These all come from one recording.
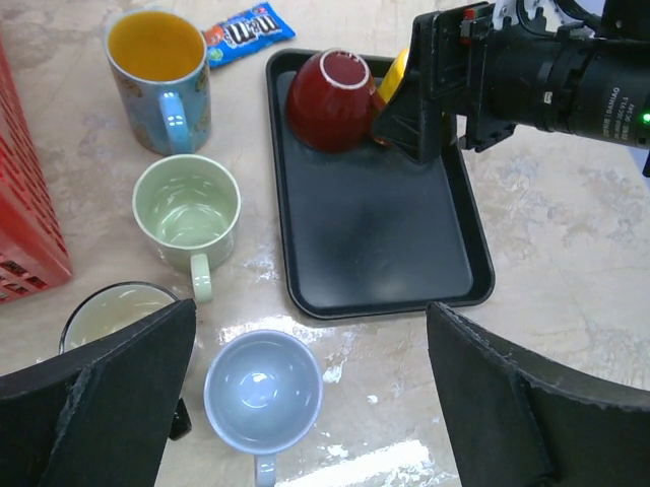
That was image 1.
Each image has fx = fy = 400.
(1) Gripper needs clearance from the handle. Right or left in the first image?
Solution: right
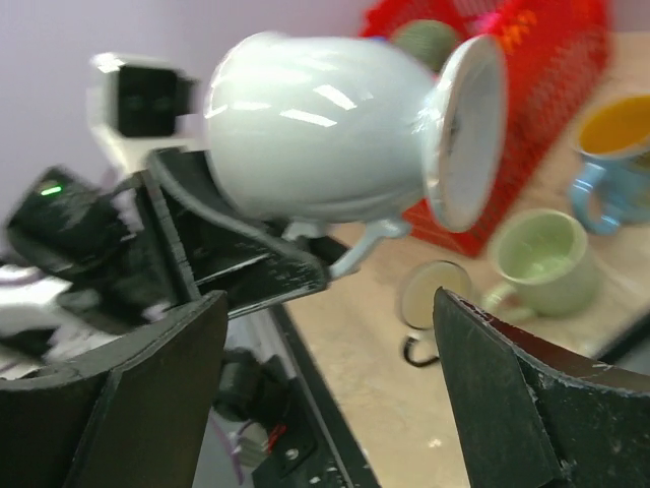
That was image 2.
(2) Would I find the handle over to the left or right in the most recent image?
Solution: right
